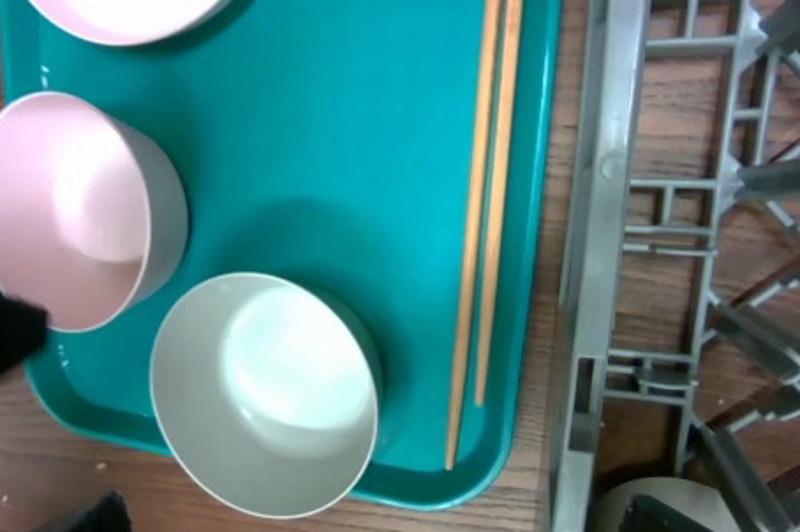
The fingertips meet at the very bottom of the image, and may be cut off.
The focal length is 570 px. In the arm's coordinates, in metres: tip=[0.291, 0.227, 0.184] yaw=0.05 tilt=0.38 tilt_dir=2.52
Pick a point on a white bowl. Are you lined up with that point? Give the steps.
White bowl: at (127, 29)
Where the gripper would land: (493, 317)
Error right in the picture ≈ -0.195 m
Error up in the picture ≈ 0.142 m
Picture right, in the arm's axes = (cos(yaw), sin(yaw)) = (cos(0.05), sin(0.05)) = (0.999, 0.050)
Picture up, in the arm's axes = (-sin(yaw), cos(yaw)) = (-0.050, 0.999)
Move = error right * picture right + error up * picture up = -0.195 * (0.999, 0.050) + 0.142 * (-0.050, 0.999) = (-0.202, 0.132) m
Goal = tip + move = (0.291, 0.227) + (-0.202, 0.132) = (0.089, 0.359) m
Distance to move = sqrt((-0.202)^2 + 0.132^2) = 0.241 m
Lined up (within 0.02 m)? 0.241 >= 0.02, so no
